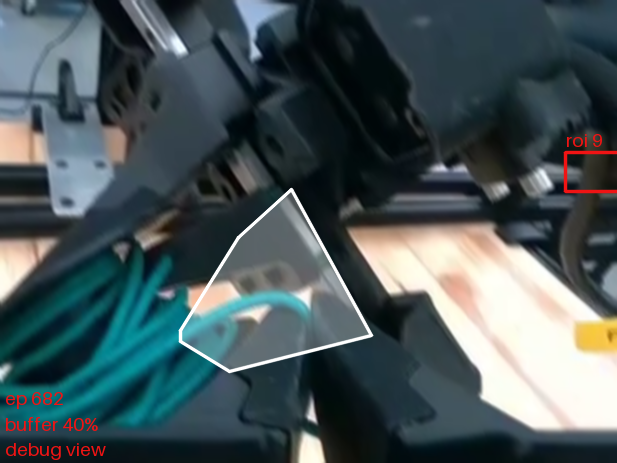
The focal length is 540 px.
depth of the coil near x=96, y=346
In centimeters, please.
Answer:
It's 11.5 cm away.
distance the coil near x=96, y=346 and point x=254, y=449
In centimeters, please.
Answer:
Around 9.3 cm.
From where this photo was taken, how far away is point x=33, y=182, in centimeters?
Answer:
The depth is 40.0 cm.
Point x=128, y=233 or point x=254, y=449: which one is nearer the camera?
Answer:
The closer one is point x=254, y=449.
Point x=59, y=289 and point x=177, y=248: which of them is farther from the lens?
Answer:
Point x=177, y=248 is the farther one.
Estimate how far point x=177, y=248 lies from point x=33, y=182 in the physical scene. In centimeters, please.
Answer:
About 31.8 cm.
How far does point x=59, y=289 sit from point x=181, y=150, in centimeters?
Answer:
Approximately 4.8 cm.
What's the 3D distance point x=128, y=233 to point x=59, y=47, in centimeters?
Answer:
Straight line: 289.2 cm.
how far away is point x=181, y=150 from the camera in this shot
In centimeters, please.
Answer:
Roughly 14.1 cm.
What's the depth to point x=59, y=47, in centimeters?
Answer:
Approximately 259.1 cm.
